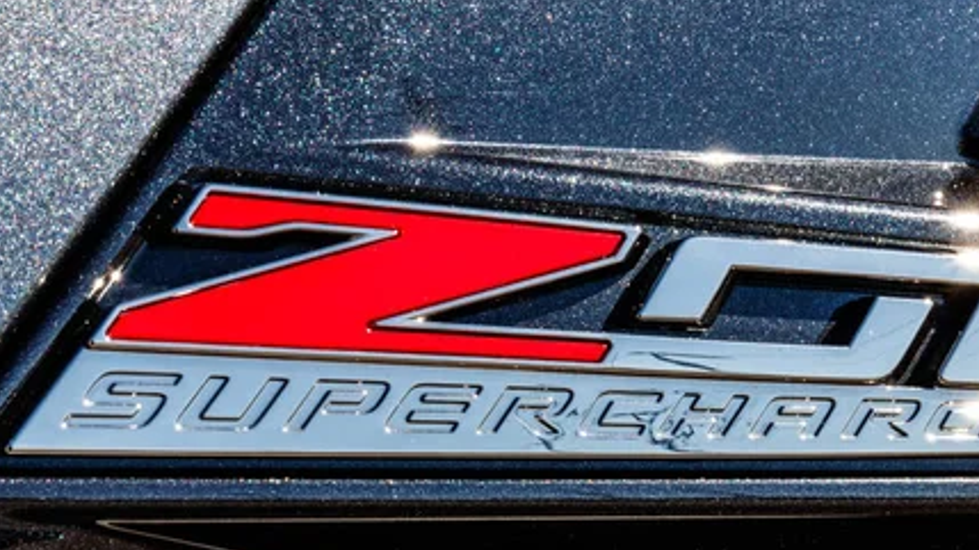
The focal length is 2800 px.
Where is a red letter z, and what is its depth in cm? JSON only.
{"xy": [368, 279], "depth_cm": 36.4}
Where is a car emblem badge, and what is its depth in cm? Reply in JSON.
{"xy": [637, 350], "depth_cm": 37.2}
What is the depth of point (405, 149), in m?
0.371
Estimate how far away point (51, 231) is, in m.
0.354
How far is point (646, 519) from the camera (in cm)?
37.6
